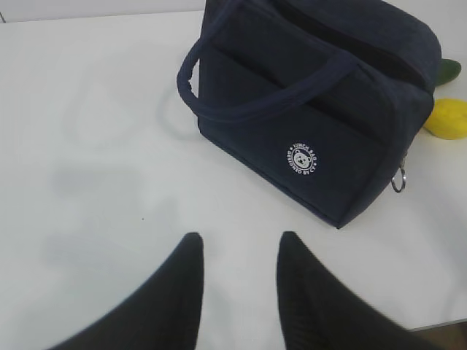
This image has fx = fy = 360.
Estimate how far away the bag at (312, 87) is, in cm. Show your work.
Actual span ≈ 23.3 cm
Edges: (201, 26), (410, 142)
Span in pixels = √((410 − 201)² + (142 − 26)²) = 239 px
Distance from the camera = focal length × actual span / span in pixels = 360 × 23.3 / 239 = 35.1 cm
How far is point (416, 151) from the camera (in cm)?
48.9
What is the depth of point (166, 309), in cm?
7.5
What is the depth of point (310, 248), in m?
0.402
